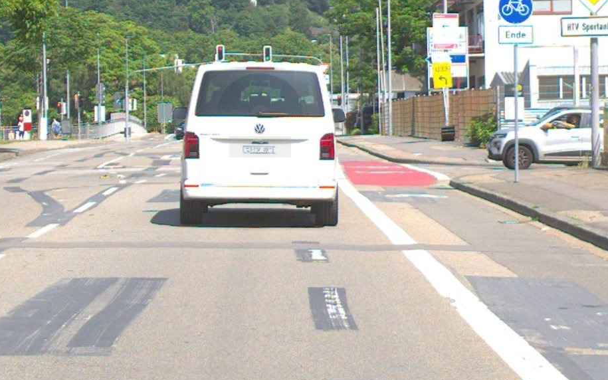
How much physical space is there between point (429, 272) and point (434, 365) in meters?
6.92

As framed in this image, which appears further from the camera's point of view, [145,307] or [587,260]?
[587,260]

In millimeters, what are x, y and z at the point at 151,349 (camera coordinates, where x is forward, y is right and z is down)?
(14017, -938, 975)

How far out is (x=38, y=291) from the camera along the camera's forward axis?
18012 millimetres

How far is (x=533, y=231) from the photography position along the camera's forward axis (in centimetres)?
2710

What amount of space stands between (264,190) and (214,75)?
1.44 metres

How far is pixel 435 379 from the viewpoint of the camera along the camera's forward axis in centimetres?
1279

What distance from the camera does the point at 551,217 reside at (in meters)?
29.5

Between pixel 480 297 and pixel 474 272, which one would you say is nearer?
pixel 480 297

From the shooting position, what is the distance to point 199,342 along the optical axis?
14.5 metres

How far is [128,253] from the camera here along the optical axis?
22096mm

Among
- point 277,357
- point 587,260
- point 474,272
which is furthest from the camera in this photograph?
point 587,260

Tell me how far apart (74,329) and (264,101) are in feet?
36.5

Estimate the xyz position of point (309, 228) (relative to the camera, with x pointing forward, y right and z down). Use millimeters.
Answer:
(26642, 67, 450)

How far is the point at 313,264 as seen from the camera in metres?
20.9

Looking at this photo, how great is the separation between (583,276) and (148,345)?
22.4 ft

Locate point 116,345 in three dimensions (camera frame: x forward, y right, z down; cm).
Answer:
(1423, -117, 96)

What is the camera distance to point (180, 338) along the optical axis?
14.8 m

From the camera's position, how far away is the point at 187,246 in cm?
2328

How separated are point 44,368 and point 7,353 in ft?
3.05

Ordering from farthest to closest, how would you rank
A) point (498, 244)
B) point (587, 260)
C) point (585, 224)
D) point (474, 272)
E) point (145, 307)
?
point (585, 224) → point (498, 244) → point (587, 260) → point (474, 272) → point (145, 307)

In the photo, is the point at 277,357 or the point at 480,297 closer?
the point at 277,357

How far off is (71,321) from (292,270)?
177 inches
